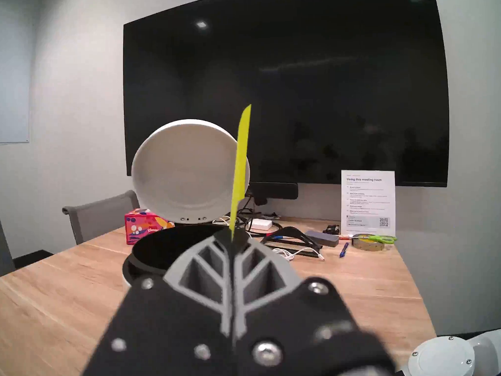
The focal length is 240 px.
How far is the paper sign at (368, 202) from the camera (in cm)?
95.6
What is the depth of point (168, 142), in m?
0.35
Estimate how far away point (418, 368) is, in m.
0.18
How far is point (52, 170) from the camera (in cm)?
200.7
